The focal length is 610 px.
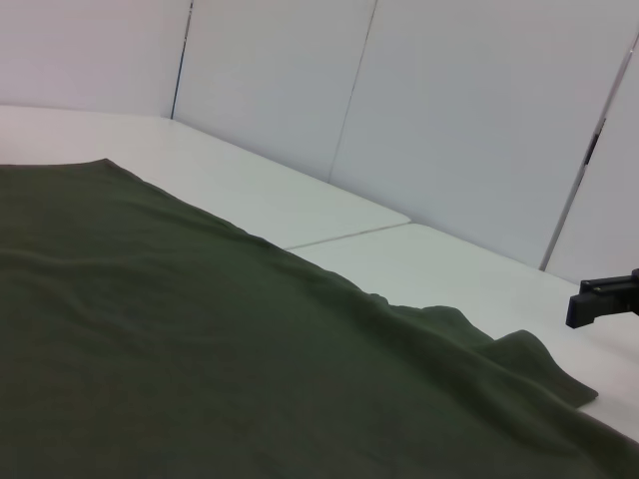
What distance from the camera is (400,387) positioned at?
421mm

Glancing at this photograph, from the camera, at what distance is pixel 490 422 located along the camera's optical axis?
40.6cm

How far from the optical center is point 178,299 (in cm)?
46.4

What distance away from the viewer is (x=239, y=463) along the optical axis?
1.034 ft

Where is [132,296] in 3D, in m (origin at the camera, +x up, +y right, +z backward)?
(-0.040, -0.133, -0.451)

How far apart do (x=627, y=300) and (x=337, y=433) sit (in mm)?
287

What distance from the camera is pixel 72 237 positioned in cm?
52.2

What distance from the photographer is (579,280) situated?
79.7 cm

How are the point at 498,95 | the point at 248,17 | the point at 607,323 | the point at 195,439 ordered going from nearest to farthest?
the point at 195,439
the point at 607,323
the point at 498,95
the point at 248,17

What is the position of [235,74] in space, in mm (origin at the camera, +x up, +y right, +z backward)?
(297, -136, -1072)

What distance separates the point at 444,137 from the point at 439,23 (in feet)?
0.514

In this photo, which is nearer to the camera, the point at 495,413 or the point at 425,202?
the point at 495,413

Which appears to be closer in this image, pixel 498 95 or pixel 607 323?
pixel 607 323

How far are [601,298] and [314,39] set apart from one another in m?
0.652

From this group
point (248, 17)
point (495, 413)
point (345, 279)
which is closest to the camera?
point (495, 413)

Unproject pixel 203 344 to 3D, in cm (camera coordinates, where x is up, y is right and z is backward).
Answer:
(-6.9, -7.4, -41.3)

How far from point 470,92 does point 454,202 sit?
0.504ft

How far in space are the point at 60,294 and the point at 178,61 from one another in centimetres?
79.4

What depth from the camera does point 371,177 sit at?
94.9 cm

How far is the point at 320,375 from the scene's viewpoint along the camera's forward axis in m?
0.412

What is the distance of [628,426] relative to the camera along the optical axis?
1.531 ft

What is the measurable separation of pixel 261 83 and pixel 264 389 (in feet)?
2.489

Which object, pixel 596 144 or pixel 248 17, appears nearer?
pixel 596 144
